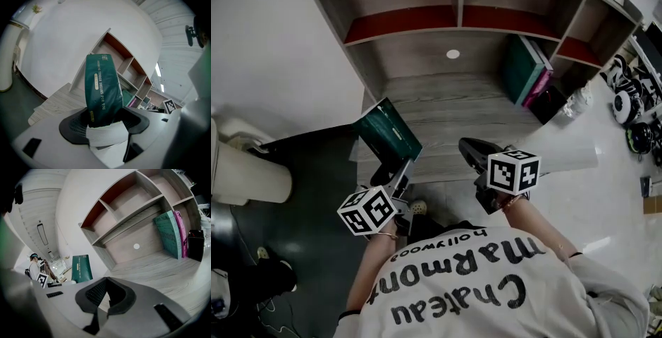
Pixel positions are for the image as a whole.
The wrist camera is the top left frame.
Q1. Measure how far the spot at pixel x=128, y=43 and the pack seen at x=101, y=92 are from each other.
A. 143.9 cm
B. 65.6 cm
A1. B

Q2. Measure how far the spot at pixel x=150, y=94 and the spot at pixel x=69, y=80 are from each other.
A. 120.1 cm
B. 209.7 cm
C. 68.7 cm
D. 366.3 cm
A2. D

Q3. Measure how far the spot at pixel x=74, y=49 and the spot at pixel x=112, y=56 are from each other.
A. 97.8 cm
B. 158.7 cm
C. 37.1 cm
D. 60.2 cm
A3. C

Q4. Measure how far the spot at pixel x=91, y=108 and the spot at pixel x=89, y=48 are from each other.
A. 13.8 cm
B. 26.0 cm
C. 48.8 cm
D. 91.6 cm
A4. C

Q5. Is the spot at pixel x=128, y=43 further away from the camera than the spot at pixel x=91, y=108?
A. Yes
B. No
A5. A

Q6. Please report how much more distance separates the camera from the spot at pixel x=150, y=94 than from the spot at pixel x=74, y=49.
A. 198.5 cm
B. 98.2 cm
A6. A

